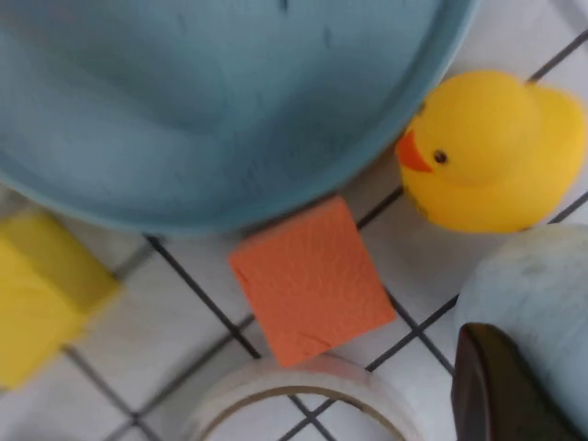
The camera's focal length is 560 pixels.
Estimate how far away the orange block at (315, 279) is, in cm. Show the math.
Actual size ≈ 3.8 cm
Edges: (251, 309), (368, 255)
Apparent size = √((368 - 251)² + (309 - 255)²) = 129 px
Depth = focal length × actual size / apparent size = 560 × 3.8 / 129 = 16.5 cm
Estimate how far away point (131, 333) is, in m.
0.208
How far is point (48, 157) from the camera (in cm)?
18.6
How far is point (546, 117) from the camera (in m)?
0.164
